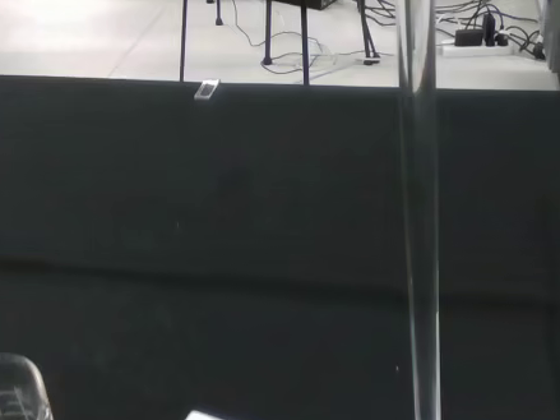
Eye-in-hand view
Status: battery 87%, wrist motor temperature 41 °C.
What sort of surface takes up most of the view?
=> A plain, dark, nearly black surface
Depth reading at the spot at 484,347? Report lengths in mm. Just the number.
=> 531
Please identify which of the spot at 396,88 and the spot at 22,309 is nearest the camera.
=> spot at 22,309
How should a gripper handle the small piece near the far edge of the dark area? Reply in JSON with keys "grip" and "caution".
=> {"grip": "light pinch on its opposite sides", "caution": "it is close to the edge, so avoid pushing it off"}
distance from the pale floor at 49,18 to the spot at 111,199? Report lengths in mm. Just the number.
=> 2591
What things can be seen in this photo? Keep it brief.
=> Dark surface, clear vertical tube or rod, small clear-edged piece, thin dark legs, tangled cables, pale floor
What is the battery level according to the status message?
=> 87%
I want to know how far the pale floor at 49,18 is from the camera. Report lengths in mm. Just the number.
=> 3077
